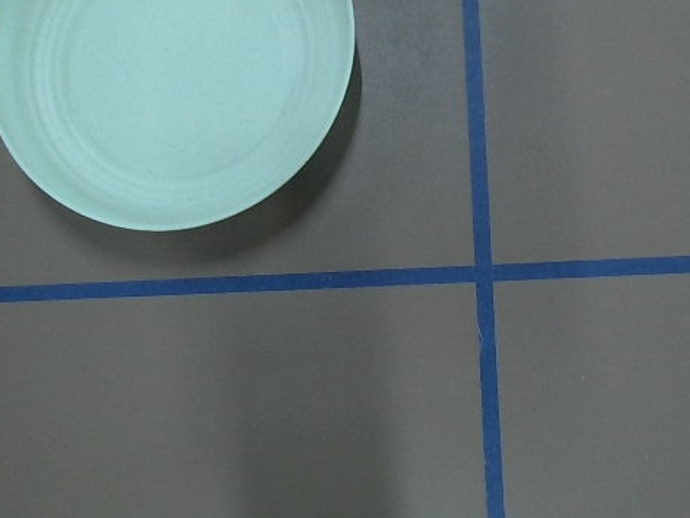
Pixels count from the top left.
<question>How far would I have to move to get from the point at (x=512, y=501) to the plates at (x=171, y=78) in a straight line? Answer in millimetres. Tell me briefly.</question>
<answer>Best guess: 333 mm.</answer>
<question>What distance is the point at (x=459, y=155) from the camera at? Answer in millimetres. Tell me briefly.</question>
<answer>The point at (x=459, y=155) sits about 408 mm away.</answer>
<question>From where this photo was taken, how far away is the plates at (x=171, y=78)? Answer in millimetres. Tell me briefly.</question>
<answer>The camera is 434 mm from the plates at (x=171, y=78).</answer>
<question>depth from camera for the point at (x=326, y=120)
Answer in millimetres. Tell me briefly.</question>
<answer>Around 393 mm.</answer>
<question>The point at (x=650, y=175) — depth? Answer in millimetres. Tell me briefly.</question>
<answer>Approximately 391 mm.</answer>
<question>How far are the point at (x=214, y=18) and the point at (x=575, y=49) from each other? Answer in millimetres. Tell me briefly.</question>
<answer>It comes to 226 mm.</answer>
